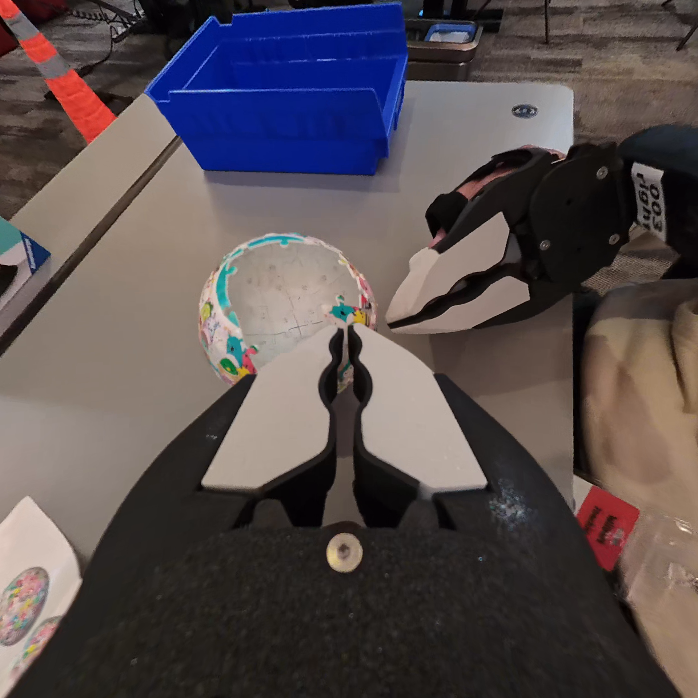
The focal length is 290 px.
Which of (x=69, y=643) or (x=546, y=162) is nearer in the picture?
(x=69, y=643)

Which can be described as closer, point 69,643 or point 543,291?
point 69,643

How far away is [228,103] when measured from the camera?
340 mm

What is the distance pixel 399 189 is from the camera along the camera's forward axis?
0.382 meters

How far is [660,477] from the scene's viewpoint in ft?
0.760

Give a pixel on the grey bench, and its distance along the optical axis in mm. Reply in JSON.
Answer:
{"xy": [132, 302], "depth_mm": 345}

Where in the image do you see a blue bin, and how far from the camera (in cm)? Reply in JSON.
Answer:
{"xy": [287, 124], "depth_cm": 35.2}

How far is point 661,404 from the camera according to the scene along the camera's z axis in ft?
0.835

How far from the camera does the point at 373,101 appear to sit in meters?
0.309

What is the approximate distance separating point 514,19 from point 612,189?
292.4 cm

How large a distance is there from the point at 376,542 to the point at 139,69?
3.410 metres

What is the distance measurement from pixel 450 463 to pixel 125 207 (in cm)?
55.8

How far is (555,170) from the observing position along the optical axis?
15.6 cm

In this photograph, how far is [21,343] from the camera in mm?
335

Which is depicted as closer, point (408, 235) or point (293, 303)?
point (293, 303)

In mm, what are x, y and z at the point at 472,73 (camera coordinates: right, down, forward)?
(722, -1616, 1719)

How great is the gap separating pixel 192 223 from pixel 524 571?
0.469 m

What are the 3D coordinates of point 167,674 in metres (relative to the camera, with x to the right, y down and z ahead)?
(-0.023, 0.042, 0.037)

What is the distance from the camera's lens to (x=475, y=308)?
19.3cm
